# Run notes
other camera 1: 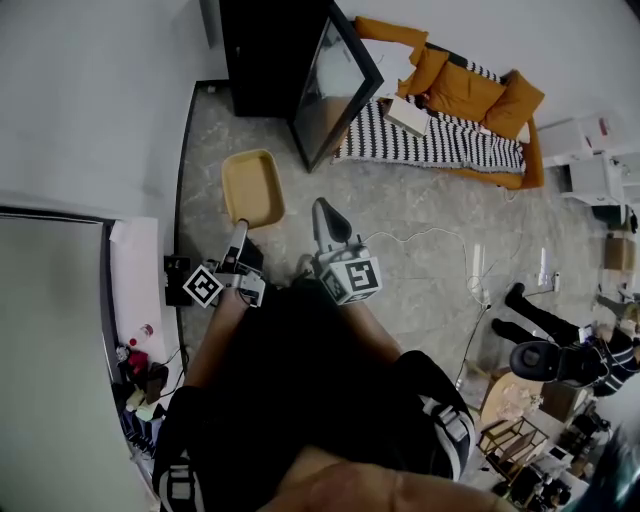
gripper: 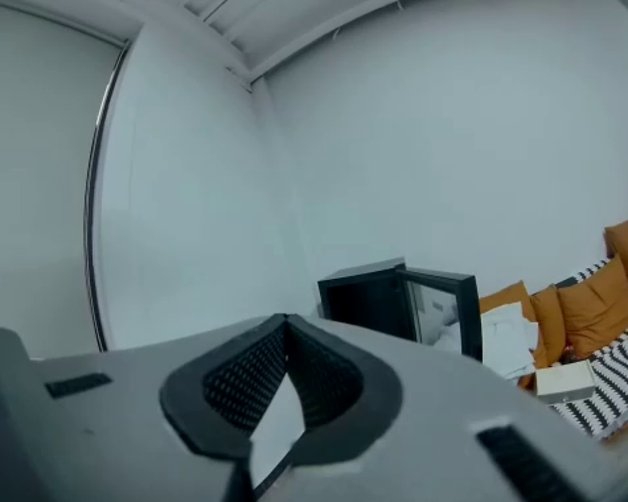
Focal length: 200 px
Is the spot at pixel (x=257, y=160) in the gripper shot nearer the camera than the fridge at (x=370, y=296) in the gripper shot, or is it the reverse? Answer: fridge at (x=370, y=296) in the gripper shot
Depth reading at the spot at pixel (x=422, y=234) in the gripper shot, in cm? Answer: 108.3
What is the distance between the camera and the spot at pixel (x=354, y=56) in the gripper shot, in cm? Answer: 108.6
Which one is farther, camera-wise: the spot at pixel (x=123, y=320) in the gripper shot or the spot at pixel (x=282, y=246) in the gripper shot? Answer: spot at pixel (x=282, y=246) in the gripper shot
